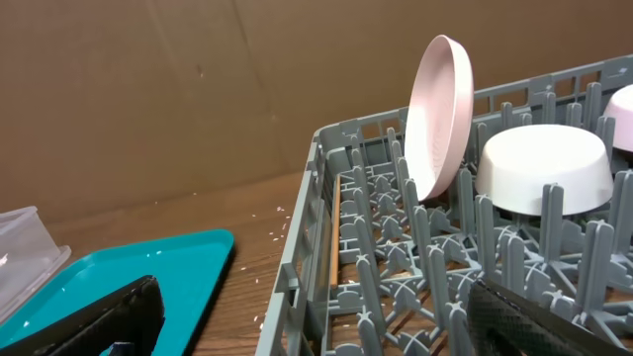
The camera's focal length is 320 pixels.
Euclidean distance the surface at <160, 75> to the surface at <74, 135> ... 25 cm.
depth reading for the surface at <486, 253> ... 28 cm.
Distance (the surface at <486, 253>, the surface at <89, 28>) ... 70 cm.
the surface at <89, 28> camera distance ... 56 cm.
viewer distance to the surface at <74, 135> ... 66 cm.
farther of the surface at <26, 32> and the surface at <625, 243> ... The surface at <26, 32>.
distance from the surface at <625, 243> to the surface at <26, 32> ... 90 cm.
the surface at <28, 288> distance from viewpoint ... 52 cm.
